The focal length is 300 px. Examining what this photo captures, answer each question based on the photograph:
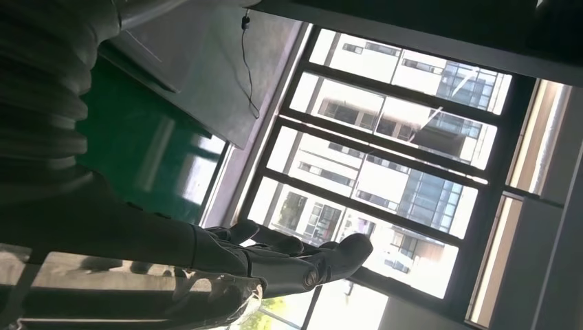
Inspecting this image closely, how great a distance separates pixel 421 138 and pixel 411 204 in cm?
65.8

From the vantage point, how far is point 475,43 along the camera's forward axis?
0.332 m

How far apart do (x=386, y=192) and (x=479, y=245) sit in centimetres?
87.7

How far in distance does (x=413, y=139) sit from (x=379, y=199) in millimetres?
689

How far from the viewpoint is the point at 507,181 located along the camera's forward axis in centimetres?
254.7

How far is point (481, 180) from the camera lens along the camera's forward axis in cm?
261.8

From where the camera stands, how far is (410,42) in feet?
1.196

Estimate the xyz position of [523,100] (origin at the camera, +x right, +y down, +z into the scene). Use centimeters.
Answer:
(211.4, -62.7, 265.8)

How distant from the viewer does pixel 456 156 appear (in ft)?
8.990

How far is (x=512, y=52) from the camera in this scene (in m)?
0.322

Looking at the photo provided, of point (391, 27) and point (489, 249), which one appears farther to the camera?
point (489, 249)

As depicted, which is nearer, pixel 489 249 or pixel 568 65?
pixel 568 65

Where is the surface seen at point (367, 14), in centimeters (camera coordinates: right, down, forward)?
(9.1, -18.3, 34.9)

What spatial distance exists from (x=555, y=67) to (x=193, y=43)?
1.462 feet

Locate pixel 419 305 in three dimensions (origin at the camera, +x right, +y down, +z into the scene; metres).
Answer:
(1.062, 1.130, 2.429)

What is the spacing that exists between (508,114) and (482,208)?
908mm

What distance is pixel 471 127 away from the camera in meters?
2.757

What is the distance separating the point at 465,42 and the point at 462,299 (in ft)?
8.849

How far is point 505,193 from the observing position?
99.44 inches

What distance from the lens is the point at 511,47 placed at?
1.055 ft

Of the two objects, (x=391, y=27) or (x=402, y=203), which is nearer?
(x=391, y=27)
